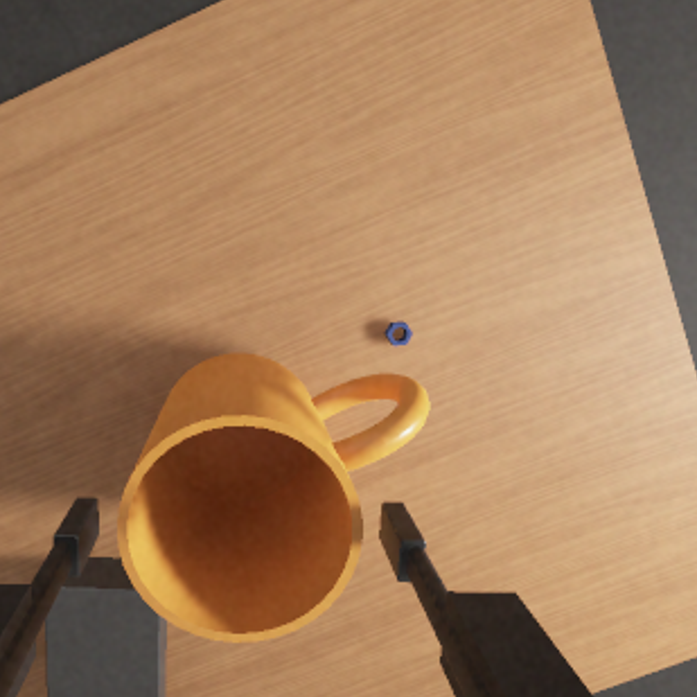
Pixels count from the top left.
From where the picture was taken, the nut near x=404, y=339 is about 240 mm away.
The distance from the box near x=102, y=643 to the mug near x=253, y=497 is 91 mm.
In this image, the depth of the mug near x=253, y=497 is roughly 240 mm.
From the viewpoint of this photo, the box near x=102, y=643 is 217 mm away.
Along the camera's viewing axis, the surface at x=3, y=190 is 196 mm out.
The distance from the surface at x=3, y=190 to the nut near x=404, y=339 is 182 mm.
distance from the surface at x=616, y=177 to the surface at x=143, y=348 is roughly 213 mm
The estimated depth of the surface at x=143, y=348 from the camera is 221 mm.
